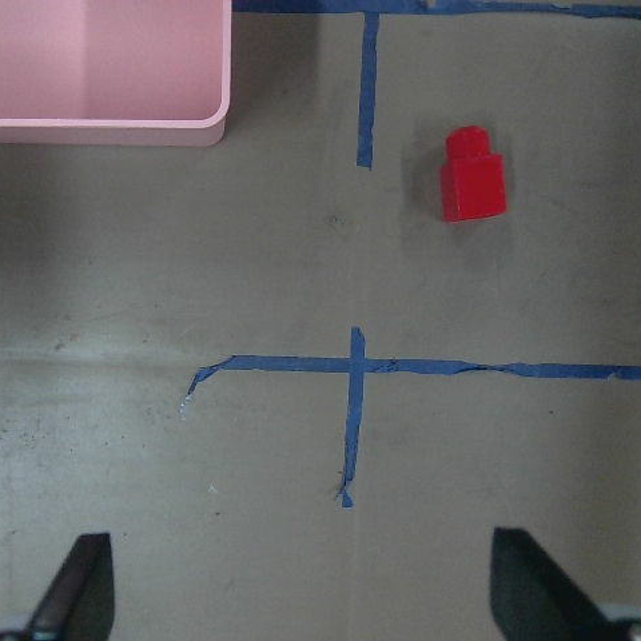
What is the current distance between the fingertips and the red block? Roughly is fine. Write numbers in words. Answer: Thirty centimetres
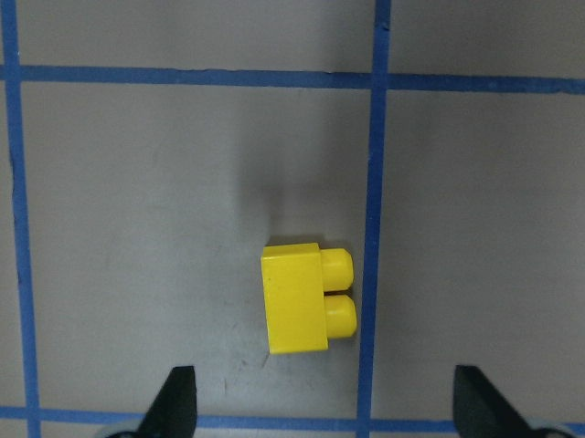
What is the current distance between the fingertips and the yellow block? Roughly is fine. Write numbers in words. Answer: Ten centimetres
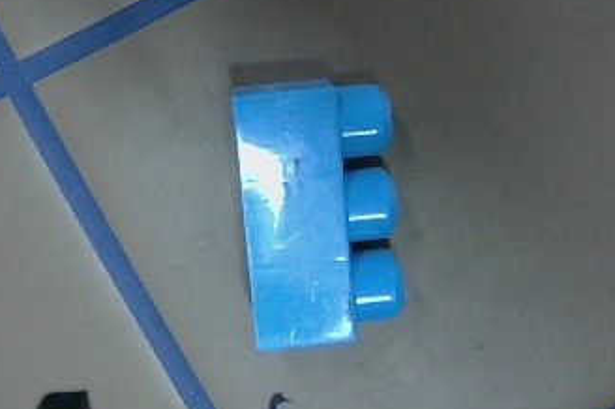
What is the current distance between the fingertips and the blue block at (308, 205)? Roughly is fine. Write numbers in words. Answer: Fifteen centimetres
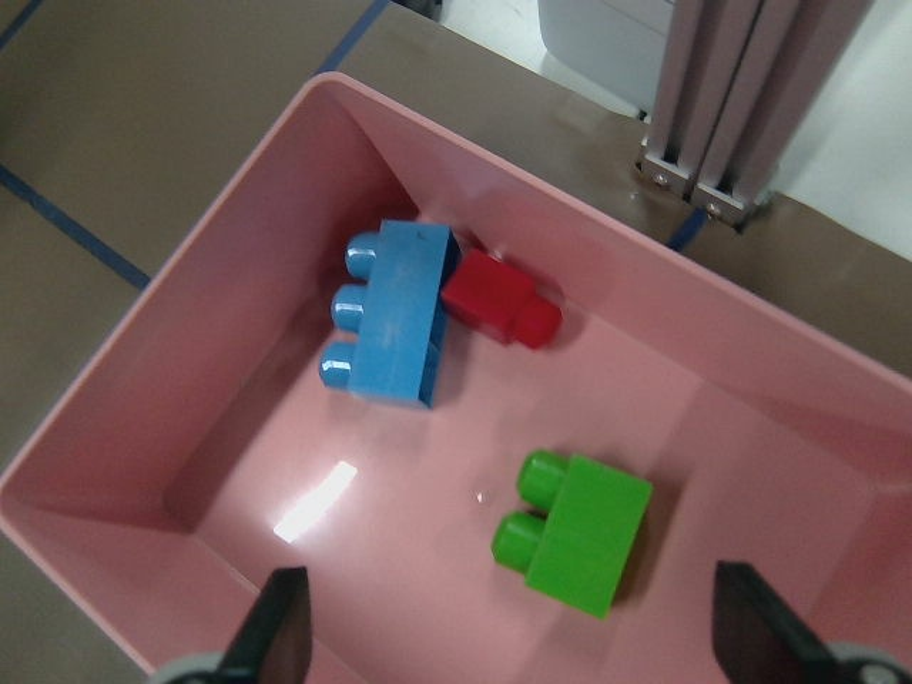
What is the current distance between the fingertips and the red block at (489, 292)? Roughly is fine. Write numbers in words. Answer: Nineteen centimetres
